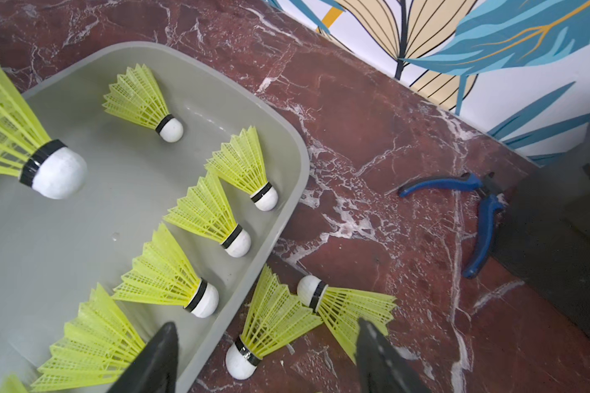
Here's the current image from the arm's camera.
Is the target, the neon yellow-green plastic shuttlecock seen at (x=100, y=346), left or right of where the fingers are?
Pretty sure it's left.
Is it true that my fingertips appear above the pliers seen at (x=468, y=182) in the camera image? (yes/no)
No.
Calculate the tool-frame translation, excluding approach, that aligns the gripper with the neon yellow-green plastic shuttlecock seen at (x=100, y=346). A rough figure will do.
It's 0.11 m to the left and 0.09 m down in the gripper's frame.
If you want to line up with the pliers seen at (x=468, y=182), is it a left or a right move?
My answer: right.
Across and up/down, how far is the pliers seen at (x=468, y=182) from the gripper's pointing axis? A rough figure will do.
To center the pliers seen at (x=468, y=182) on the tool axis, the gripper moves 0.25 m to the right and 0.07 m down.
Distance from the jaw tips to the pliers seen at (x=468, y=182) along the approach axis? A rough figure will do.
0.25 m or so.
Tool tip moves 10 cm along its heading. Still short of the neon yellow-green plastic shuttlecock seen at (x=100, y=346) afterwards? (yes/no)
No
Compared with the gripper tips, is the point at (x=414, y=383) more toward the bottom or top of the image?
The point at (x=414, y=383) is closer to the bottom edge than the gripper tips.
